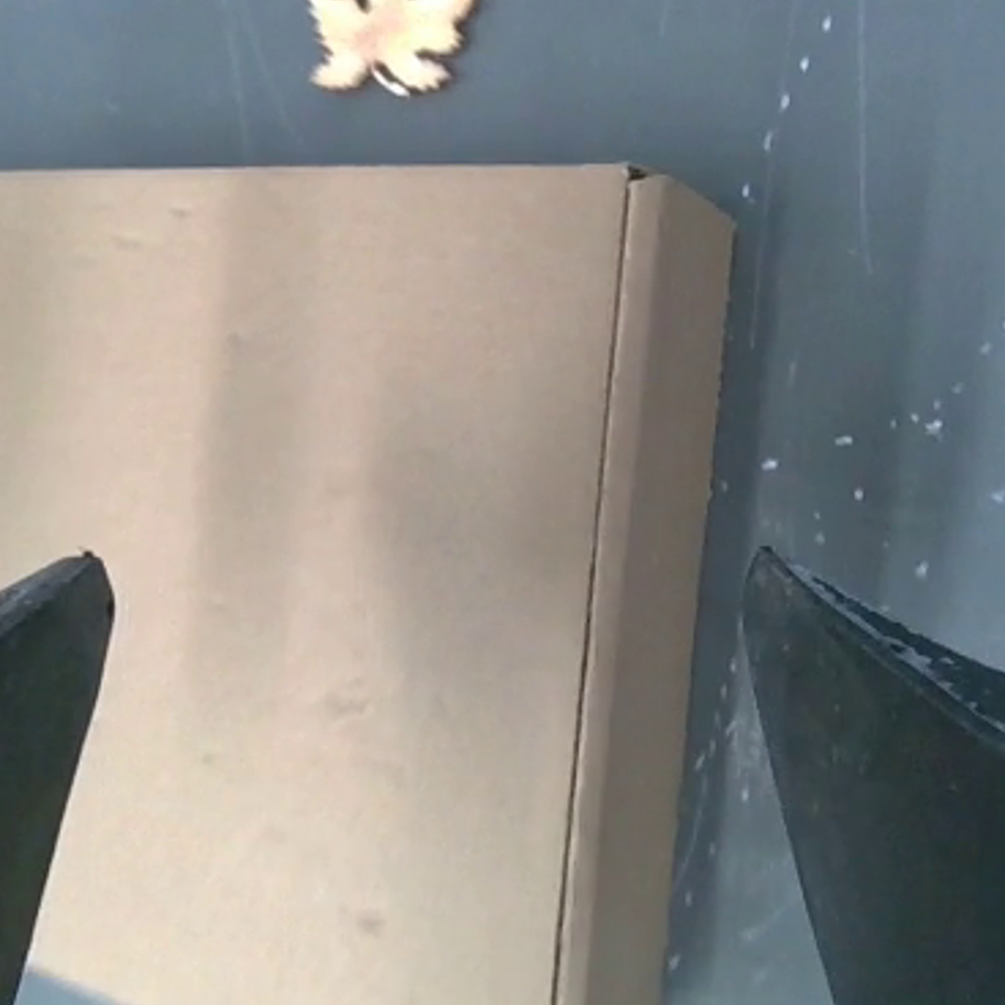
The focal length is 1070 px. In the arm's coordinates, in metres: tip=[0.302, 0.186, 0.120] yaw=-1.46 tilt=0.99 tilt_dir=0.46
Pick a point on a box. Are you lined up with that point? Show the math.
Box: pixel (372, 427)
Going straight down, the gripper lands at: (535, 558)
Error right in the picture ≈ -0.033 m
Error up in the picture ≈ 0.023 m
Picture right, in the arm's axes = (cos(yaw), sin(yaw)) = (cos(-1.46), sin(-1.46)) = (0.111, -0.994)
Picture up, in the arm's axes = (-sin(yaw), cos(yaw)) = (0.994, 0.111)
Move = error right × picture right + error up × picture up = -0.033 × (0.111, -0.994) + 0.023 × (0.994, 0.111) = (0.019, 0.035) m
Target = tip + move = (0.302, 0.186) + (0.019, 0.035) = (0.321, 0.221) m
Distance to move = √(0.019² + 0.035²) = 0.040 m
Lined up (within 0.02 m)? 0.040 ≥ 0.02, so no
